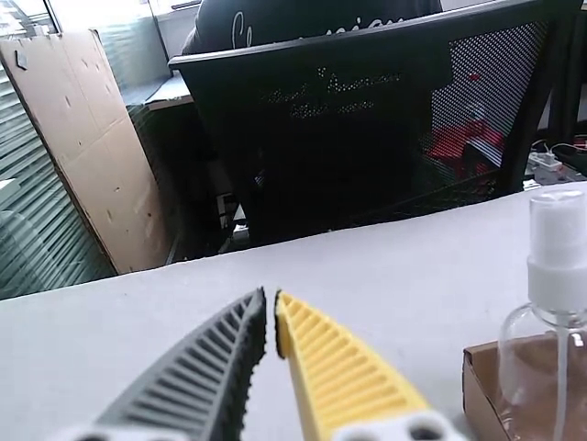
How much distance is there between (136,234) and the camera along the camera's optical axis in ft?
3.382

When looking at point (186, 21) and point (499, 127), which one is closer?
point (499, 127)

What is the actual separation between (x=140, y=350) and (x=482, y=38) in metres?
0.473

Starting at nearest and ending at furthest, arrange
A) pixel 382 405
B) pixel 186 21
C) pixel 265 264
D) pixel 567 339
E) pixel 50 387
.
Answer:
1. pixel 382 405
2. pixel 567 339
3. pixel 50 387
4. pixel 265 264
5. pixel 186 21

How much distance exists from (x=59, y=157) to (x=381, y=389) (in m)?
0.877

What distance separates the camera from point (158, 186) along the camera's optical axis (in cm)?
122.3

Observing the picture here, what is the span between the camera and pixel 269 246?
437mm

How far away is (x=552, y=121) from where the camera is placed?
66.38 inches

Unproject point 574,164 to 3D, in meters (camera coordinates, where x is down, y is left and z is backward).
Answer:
(-0.221, -1.090, -1.608)

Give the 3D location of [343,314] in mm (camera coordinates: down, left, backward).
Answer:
(75, -41, -335)

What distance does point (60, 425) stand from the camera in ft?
0.947

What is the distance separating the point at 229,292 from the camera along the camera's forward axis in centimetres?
38.2

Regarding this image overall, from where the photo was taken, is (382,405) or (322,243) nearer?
(382,405)

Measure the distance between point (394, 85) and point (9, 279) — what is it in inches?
30.39

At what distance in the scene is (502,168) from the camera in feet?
1.981

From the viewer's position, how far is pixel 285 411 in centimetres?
27.0

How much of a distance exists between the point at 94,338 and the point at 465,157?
0.513 metres

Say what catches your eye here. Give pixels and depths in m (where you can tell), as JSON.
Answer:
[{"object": "black mesh chair", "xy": [368, 119]}, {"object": "capped bottle", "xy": [555, 313], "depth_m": 0.159}]
